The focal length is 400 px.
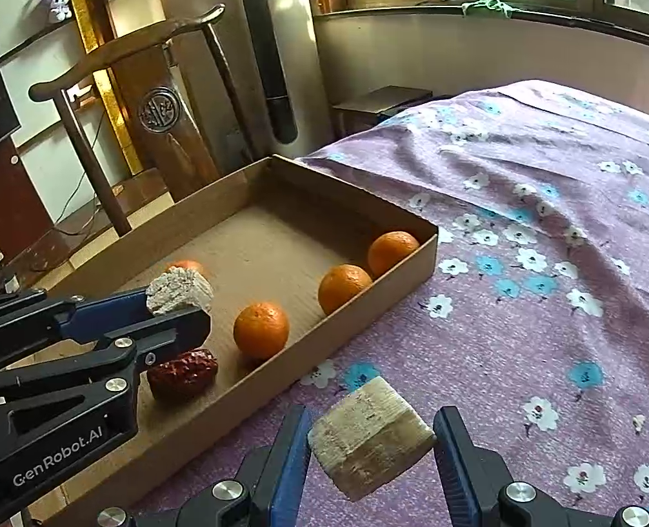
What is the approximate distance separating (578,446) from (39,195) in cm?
220.7

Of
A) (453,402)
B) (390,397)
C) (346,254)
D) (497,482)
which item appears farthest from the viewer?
(346,254)

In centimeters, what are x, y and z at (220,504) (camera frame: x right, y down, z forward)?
(-2.3, 4.9, 6.9)

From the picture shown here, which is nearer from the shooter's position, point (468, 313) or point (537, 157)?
point (468, 313)

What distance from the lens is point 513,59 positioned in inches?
46.27

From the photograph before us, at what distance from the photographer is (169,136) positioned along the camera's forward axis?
776 mm

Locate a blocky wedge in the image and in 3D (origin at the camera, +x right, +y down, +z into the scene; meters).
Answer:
(368, 444), at (0.011, 0.048, 0.097)

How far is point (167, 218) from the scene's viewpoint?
1.117 ft

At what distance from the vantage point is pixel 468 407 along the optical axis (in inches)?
7.43

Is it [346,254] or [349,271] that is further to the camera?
[346,254]

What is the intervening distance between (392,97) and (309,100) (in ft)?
1.649

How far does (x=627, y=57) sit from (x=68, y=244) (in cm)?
223.6

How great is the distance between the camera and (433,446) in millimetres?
100

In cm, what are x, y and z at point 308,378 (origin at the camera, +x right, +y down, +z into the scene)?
(-1.0, 6.7, 22.6)

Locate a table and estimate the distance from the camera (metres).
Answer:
(601,266), 0.230 metres

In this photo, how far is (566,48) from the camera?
990 millimetres

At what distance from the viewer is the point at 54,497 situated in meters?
0.166

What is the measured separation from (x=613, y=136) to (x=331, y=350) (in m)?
0.486

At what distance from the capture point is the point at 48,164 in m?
1.599
